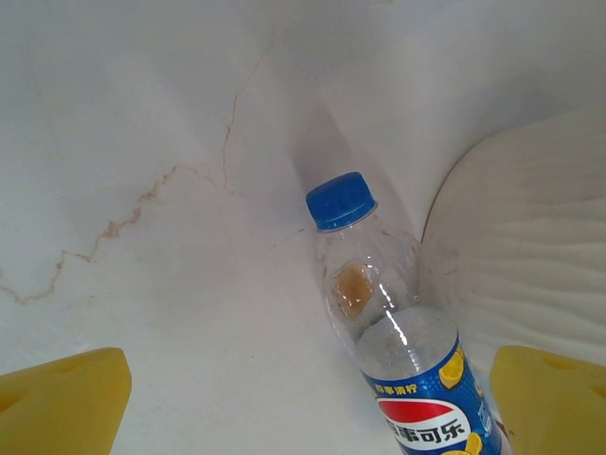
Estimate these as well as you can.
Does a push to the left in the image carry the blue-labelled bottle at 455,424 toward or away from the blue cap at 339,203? toward
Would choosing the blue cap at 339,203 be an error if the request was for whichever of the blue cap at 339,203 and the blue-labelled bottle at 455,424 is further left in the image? no
